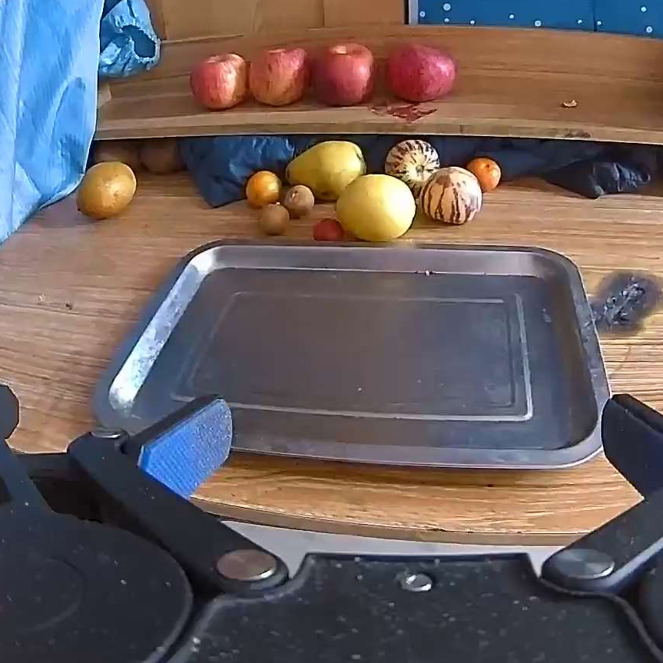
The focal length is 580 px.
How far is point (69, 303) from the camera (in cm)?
40.0
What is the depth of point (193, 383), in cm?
33.3
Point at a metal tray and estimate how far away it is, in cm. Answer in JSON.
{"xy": [356, 353], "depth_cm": 35.5}
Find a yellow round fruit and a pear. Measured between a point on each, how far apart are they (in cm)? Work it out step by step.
Yellow round fruit: at (108, 187), depth: about 49.6 cm
Pear: at (326, 166), depth: about 50.3 cm
Gap across the image: about 21.8 cm
Depth gap = 50.3 - 49.6 = 0.7 cm
Total distance = sqrt(gap across the image^2 + depth gap^2) = sqrt(21.8^2 + 0.7^2) = 21.8 cm
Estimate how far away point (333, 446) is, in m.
0.279
